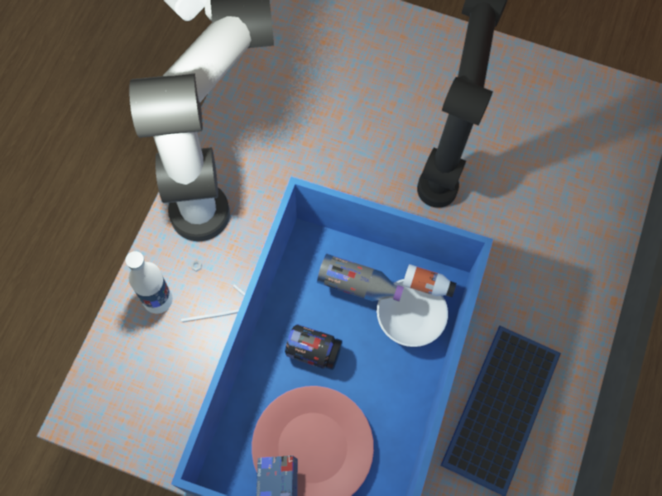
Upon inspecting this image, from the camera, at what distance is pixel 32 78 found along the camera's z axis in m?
2.708

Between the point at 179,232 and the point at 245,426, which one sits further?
the point at 179,232

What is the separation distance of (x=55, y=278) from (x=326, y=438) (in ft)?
4.048

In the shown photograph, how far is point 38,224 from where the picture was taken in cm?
252.3

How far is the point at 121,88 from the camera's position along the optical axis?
270.0 cm

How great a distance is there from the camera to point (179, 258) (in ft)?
5.593

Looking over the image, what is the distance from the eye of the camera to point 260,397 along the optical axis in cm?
160.2

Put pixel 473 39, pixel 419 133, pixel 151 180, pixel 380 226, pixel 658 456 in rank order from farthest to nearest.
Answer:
pixel 151 180 > pixel 658 456 > pixel 419 133 > pixel 380 226 > pixel 473 39

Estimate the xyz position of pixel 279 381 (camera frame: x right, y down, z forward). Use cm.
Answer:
(-10.0, 26.0, 161.3)

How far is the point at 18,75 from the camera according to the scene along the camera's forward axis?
8.892 ft

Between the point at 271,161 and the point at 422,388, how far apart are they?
580 millimetres

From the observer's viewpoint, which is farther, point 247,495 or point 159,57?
point 159,57

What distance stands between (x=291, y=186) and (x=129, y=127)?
4.063ft

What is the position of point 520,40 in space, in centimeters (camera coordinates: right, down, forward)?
(43.5, -47.7, 191.1)

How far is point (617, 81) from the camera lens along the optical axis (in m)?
1.876

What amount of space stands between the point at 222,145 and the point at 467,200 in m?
0.542

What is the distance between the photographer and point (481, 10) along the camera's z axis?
1.556 m

